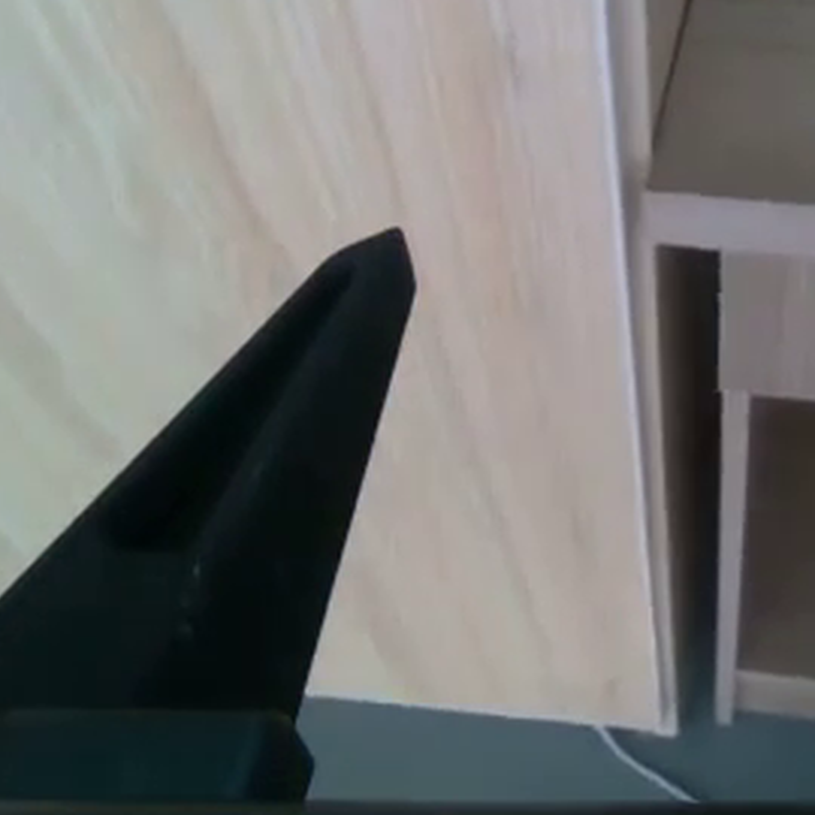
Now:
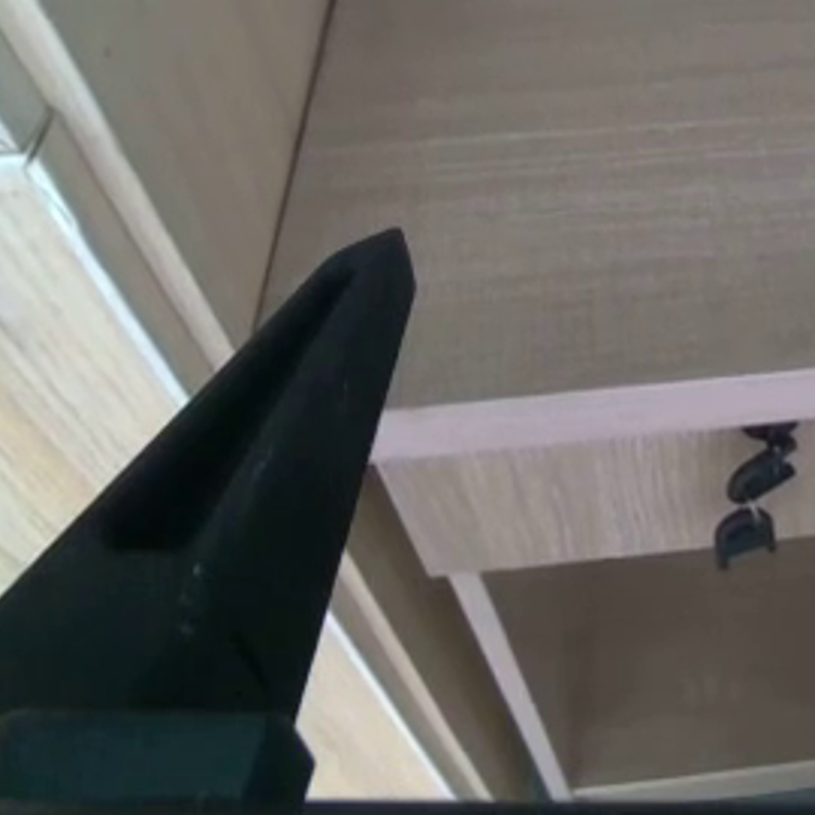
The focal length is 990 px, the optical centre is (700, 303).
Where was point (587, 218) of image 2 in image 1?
out of view
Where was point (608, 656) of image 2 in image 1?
[786, 560]
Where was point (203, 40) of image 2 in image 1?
out of view
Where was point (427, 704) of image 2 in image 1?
[662, 525]
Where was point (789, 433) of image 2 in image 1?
out of view
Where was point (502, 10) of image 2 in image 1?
out of view
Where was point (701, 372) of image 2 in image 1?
out of view
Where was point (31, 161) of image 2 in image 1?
out of view
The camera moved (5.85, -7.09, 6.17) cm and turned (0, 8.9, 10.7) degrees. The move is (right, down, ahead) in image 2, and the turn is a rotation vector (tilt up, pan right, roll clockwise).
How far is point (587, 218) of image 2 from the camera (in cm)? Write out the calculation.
Same point in image 1: out of view, so can't triangulate
Estimated depth ≈ 37.3 cm
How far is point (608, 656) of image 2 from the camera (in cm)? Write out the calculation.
Same point in image 1: (786, 560)
Lens distortion: small
Corrected for the turn = (786, 560) rotated by (0, -8.9, -10.7) degrees = (679, 553)
Parallax in y = 553 - 656 = -103 px
Pixels from centre = 553 - 303 = 250 px
Depth = (focal length × move down - pixels from centre × move ahead) / parallax = (990 × (-7.09) - 250 × 6.17) / (-103) = (-7019.1 - 1542.5) / (-103) = -8561.6 / (-103) = 83.1 cm
